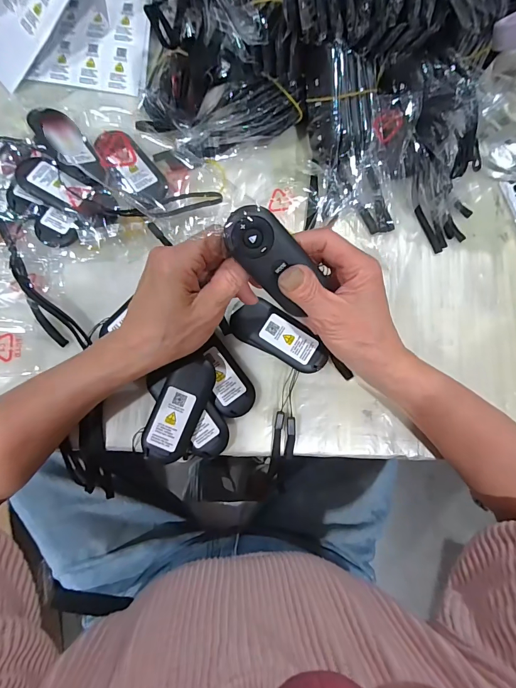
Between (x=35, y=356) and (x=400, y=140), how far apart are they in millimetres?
400

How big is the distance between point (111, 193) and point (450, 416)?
0.350m

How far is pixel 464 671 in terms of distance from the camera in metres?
0.186

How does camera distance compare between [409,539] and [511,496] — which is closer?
[511,496]

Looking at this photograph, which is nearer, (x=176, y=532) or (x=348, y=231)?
(x=348, y=231)

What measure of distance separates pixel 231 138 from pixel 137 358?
0.253 metres

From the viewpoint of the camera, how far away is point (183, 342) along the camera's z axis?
0.808 ft

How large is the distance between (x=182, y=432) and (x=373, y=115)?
34.8 cm

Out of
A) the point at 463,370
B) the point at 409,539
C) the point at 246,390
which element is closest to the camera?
the point at 246,390

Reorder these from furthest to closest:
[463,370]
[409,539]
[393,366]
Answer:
[409,539]
[463,370]
[393,366]

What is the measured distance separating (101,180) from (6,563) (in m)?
0.320

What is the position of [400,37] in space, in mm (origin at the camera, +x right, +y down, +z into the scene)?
(122, -264, 306)

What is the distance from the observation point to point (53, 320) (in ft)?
1.055

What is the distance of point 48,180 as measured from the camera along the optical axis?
1.057 feet

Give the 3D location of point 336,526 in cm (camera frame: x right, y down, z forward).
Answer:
(10.8, 25.0, 48.8)

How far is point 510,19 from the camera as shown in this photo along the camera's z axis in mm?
317

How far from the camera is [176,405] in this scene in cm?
29.9

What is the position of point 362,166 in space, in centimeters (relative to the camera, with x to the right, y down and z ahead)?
(10.6, -18.0, 36.1)

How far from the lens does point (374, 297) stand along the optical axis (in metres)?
0.256

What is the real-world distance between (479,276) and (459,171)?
0.107 metres

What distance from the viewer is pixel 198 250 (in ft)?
0.771

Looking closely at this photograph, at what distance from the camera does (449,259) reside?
1.213 feet
